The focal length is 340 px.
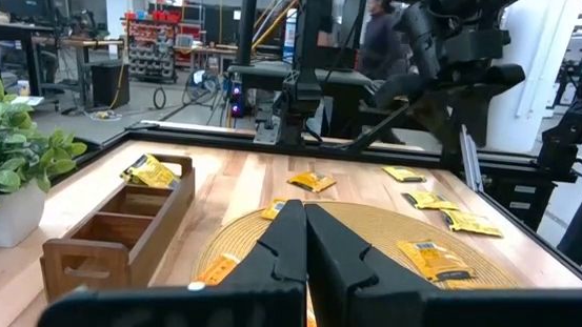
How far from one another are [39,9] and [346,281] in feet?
13.760

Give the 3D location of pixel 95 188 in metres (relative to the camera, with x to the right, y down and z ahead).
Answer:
(-0.324, 0.042, 0.548)

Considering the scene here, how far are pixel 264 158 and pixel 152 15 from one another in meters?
4.245

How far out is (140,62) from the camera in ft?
14.209

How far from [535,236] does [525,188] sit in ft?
1.367

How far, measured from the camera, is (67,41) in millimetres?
3252

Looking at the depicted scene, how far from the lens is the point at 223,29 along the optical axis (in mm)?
4231

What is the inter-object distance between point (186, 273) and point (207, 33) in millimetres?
4350

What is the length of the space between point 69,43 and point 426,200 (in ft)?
12.477

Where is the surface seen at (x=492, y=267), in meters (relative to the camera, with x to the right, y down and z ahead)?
(0.261, 0.136, 0.455)

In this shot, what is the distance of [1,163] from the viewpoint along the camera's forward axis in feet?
1.248

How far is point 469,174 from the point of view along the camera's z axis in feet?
2.384

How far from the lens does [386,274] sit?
0.064m

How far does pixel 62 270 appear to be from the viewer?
31.0 cm

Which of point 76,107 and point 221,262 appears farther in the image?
point 76,107

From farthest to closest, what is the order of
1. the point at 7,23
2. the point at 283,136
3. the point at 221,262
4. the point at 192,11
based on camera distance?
the point at 192,11 → the point at 7,23 → the point at 283,136 → the point at 221,262

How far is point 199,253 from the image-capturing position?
429mm

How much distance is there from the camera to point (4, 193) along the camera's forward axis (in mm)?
375

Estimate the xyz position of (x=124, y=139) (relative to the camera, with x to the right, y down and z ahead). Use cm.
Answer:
(-38.2, -5.5, 76.3)

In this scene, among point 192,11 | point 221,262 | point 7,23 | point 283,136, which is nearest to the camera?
point 221,262

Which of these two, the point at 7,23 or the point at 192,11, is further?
the point at 192,11

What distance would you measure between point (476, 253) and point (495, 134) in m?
3.498

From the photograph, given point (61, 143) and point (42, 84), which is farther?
point (42, 84)
